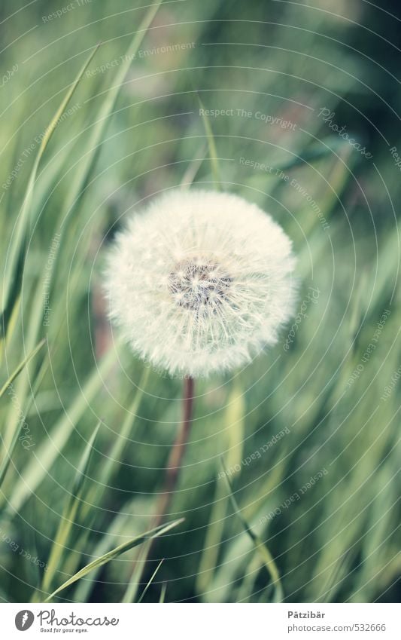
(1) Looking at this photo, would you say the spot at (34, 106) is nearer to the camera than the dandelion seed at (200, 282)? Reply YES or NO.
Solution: NO
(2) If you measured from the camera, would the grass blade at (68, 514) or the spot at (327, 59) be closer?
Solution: grass blade at (68, 514)
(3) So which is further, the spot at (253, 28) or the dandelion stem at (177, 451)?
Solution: spot at (253, 28)
